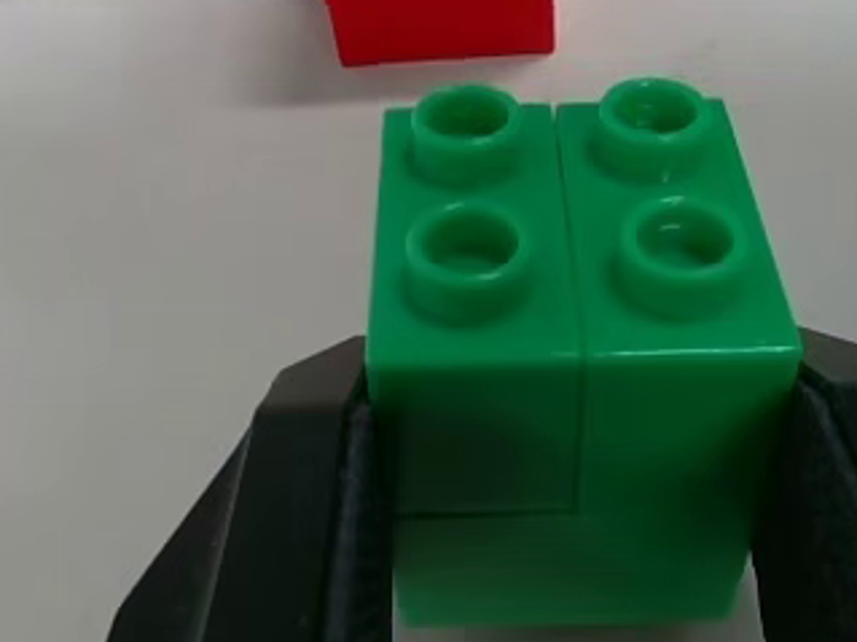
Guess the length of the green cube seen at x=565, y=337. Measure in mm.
~46 millimetres
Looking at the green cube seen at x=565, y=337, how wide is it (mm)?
~31 millimetres
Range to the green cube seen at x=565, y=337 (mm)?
~78 millimetres
